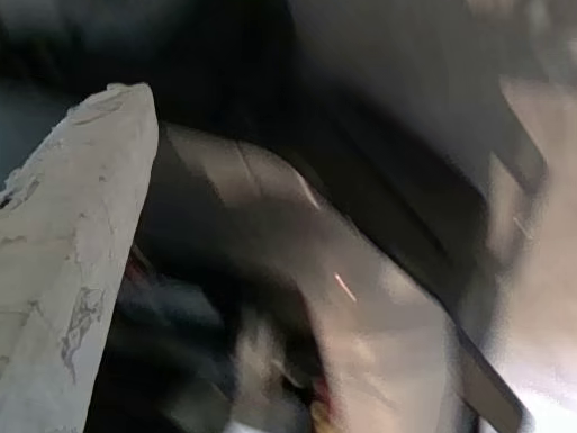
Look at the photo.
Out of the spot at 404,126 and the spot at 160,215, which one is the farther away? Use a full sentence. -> In this photo, of the spot at 404,126 and the spot at 160,215, the more distant one is the spot at 404,126.
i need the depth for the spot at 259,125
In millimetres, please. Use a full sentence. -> The camera is separated from the spot at 259,125 by 434 mm.
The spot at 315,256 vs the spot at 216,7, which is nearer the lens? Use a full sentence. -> Between the spot at 315,256 and the spot at 216,7, the one closer to the camera is the spot at 315,256.
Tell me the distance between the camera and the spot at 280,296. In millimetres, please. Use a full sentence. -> The camera sees the spot at 280,296 at a depth of 479 mm.
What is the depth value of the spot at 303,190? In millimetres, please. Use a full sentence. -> The spot at 303,190 has a depth from the camera of 420 mm.
